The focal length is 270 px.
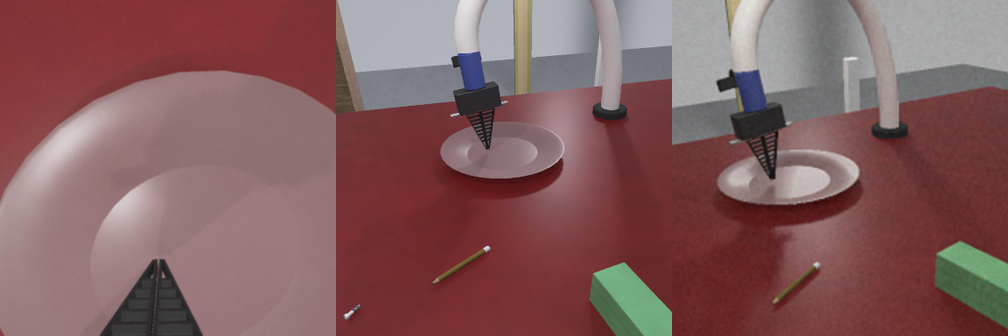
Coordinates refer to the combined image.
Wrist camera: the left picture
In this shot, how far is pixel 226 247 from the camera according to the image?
194mm

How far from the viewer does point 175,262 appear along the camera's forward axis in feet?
0.633

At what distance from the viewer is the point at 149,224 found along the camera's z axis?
182 mm

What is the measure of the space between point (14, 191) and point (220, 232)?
0.132m

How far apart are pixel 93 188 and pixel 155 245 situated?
6.0 centimetres

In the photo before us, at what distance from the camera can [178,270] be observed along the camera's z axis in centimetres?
19.5

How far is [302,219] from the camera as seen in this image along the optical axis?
0.192 meters

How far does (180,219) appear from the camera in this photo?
7.22 inches

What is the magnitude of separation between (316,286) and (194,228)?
11.2 cm

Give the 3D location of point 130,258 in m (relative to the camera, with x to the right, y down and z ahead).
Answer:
(-0.026, 0.063, 0.188)

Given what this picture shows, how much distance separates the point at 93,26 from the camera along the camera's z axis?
0.488 feet

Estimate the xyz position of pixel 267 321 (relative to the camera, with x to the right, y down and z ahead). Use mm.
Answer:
(81, 126, 217)

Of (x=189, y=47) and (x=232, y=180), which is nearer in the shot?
(x=189, y=47)

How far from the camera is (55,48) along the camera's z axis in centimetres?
15.0

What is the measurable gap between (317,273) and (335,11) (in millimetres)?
183
